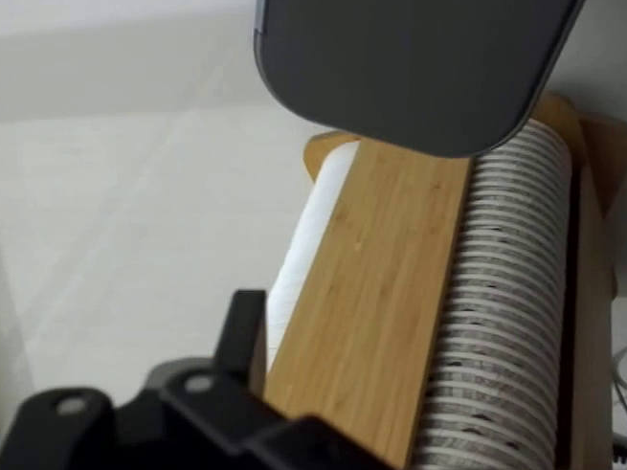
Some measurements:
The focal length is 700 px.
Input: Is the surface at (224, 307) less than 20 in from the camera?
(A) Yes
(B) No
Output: (B)
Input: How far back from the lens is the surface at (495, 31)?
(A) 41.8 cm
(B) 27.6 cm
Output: (B)
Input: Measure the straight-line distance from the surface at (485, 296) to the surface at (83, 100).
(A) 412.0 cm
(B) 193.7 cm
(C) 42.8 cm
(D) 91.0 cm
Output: (C)
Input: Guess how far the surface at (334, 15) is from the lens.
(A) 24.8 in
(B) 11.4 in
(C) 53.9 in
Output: (B)
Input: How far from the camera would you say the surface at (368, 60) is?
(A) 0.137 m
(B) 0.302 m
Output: (B)
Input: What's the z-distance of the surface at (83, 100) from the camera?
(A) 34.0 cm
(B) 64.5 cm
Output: (B)
